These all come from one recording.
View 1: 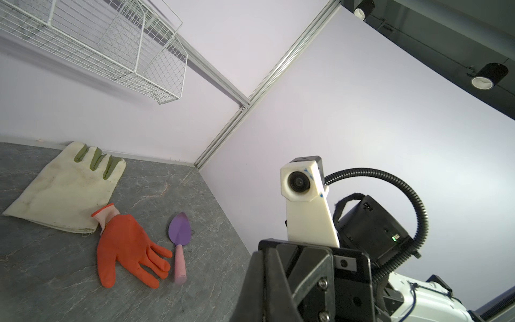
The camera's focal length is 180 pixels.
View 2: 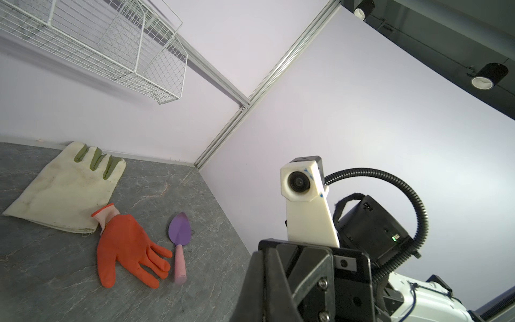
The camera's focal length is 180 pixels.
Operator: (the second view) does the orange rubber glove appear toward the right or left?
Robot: left
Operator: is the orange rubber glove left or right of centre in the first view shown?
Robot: left
